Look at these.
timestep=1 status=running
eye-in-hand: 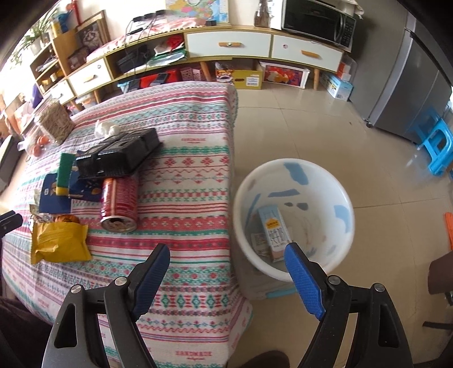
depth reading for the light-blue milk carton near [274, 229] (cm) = 34
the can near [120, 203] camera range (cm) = 17
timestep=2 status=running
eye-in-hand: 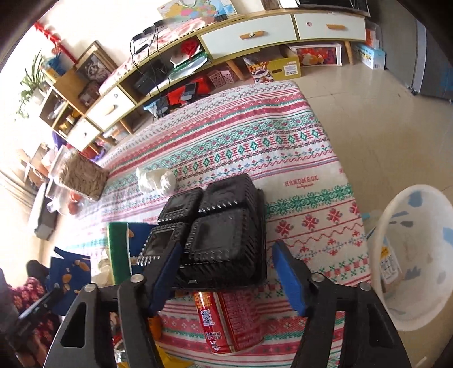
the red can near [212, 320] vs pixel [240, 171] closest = red can near [212, 320]
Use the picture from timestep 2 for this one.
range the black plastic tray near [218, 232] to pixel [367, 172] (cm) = 56
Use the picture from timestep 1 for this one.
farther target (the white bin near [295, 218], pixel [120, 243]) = white bin near [295, 218]
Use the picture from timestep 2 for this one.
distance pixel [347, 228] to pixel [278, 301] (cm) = 10
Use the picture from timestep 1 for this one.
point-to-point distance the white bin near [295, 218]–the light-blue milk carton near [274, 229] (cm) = 8
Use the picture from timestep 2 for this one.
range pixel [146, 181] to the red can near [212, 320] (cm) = 20
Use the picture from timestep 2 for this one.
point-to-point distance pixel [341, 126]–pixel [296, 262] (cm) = 67
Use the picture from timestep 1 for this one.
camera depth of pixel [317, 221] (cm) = 32
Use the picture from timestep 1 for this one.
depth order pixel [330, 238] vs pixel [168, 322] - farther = pixel [330, 238]
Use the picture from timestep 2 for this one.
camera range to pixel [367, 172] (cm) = 42
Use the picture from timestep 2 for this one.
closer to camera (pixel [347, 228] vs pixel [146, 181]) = pixel [347, 228]
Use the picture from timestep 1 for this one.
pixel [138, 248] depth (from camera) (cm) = 19
